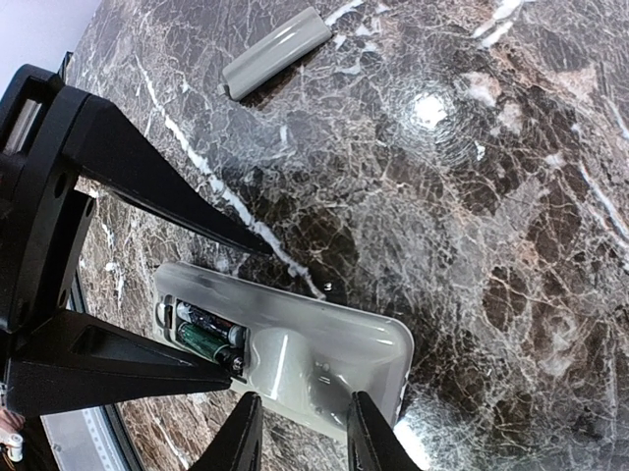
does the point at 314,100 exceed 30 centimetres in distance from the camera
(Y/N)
N

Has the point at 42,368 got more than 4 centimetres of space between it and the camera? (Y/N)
Y

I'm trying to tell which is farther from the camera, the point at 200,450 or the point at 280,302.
The point at 200,450

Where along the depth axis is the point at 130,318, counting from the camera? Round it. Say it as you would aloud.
Twenty-two centimetres

